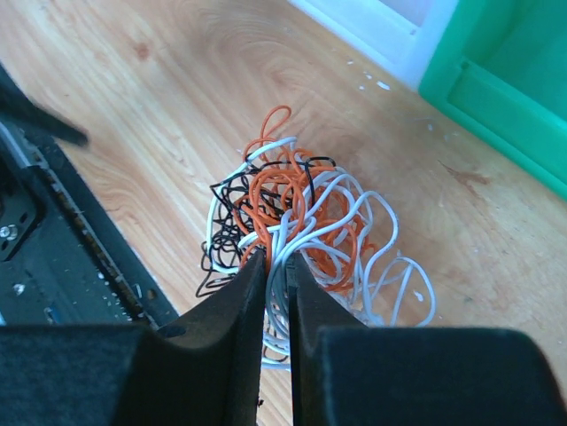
<question>What's the distance to the spot at pixel (369, 185) from the camera position?
[1] 38 cm
[2] 23 cm</question>
<answer>[2] 23 cm</answer>
<question>What's the depth of the spot at pixel (317, 311) in this frame?
[1] 18 cm
[2] 39 cm
[3] 9 cm</question>
<answer>[3] 9 cm</answer>
<question>How far does the spot at pixel (75, 208) lie from the point of view of this shot?
[1] 36 cm
[2] 67 cm</question>
<answer>[1] 36 cm</answer>
<question>What's farther from the viewpoint: the spot at pixel (66, 124) or the spot at pixel (454, 264)?
[1] the spot at pixel (66, 124)
[2] the spot at pixel (454, 264)</question>
<answer>[2] the spot at pixel (454, 264)</answer>
